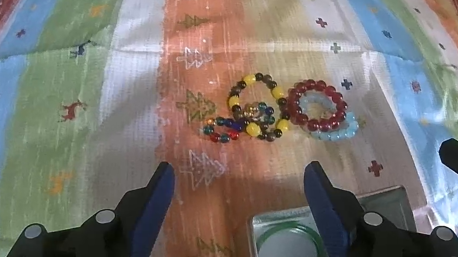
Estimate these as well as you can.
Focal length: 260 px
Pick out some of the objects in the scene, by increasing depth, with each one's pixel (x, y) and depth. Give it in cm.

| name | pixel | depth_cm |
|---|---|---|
| red bead bracelet | [297, 117] | 27.2 |
| multicolored bead bracelet | [257, 120] | 27.3 |
| light blue bead bracelet | [348, 128] | 28.2 |
| multicolored bead bracelet | [341, 124] | 28.4 |

